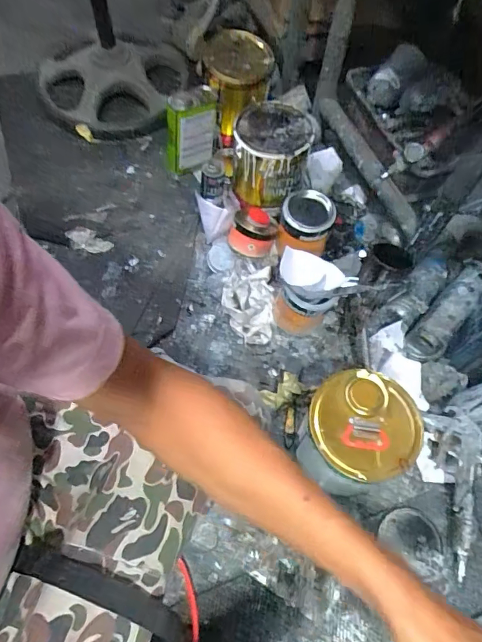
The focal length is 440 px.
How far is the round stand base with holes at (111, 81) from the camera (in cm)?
120.7
